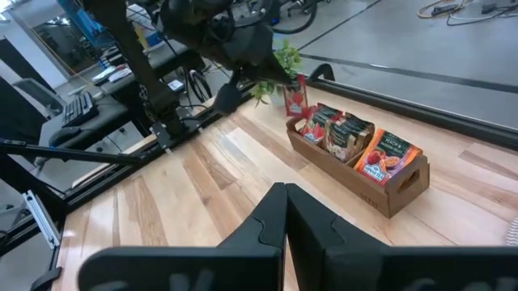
Say the depth of the wooden box @ (389, 197). I need it in centimetres.
33.6cm
Say the depth of the orange packet @ (389, 153). I need it in centimetres.
35.8cm
need width of the orange packet @ (389, 153)
I need it in centimetres.
5.8cm
Work out how far the orange packet @ (389, 153) is from the wooden box @ (389, 197). I need it in centimetres.
6.1cm
